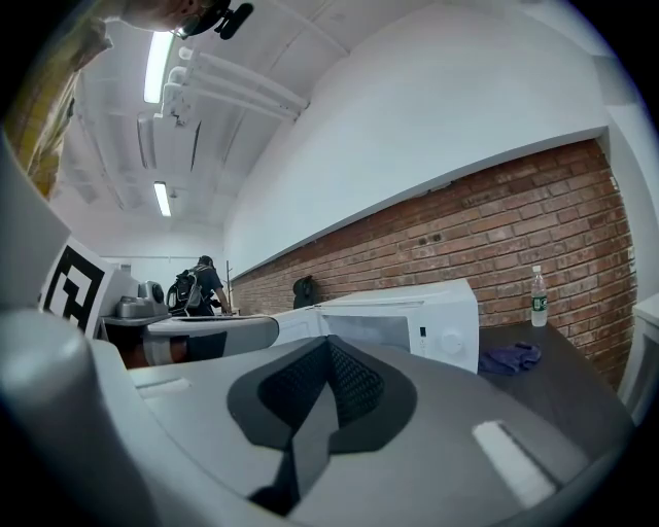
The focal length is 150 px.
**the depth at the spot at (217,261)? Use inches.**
140.8

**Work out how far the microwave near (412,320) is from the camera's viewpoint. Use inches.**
11.7

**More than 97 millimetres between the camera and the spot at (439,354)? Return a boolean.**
True

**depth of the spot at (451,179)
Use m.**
0.553

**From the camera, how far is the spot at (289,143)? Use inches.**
53.8

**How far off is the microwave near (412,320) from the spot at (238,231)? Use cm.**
303.7

